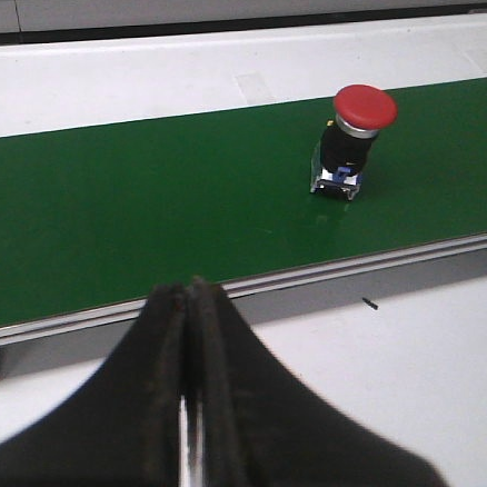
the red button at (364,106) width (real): 1.4 inches
